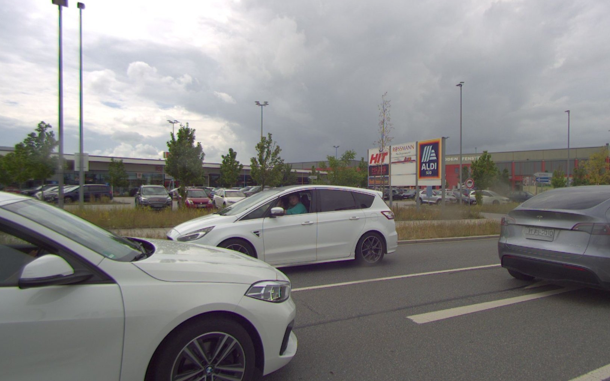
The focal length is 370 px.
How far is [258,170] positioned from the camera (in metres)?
23.2

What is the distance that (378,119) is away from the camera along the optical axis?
794 inches

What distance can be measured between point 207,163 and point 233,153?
35.3 meters

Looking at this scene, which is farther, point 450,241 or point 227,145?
point 227,145

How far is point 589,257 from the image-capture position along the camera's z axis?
4.65m

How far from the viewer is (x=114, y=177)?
203 feet

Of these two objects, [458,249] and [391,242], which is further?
[458,249]

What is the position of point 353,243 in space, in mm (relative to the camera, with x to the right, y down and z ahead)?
(970, 1013, 7344)

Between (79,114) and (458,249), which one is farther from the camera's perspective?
(79,114)

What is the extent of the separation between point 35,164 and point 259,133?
65.8ft

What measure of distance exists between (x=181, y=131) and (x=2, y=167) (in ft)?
99.1

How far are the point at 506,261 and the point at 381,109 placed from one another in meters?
15.9

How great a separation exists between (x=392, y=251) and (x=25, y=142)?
1294 inches

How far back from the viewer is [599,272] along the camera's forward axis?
460 cm

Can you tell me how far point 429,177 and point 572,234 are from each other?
18.2m

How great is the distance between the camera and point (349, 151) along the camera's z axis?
18.7 metres

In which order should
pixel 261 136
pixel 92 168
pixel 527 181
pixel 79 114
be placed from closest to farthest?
pixel 79 114, pixel 261 136, pixel 527 181, pixel 92 168

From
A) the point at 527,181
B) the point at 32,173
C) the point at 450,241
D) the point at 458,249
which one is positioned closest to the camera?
the point at 458,249

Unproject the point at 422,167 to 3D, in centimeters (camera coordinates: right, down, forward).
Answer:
(749, -139, 2303)

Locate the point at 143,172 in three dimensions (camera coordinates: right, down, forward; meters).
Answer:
(-30.62, -3.33, 72.20)

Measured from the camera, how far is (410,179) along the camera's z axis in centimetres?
2410

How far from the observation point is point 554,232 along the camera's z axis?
499 centimetres

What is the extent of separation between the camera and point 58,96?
40.9 ft
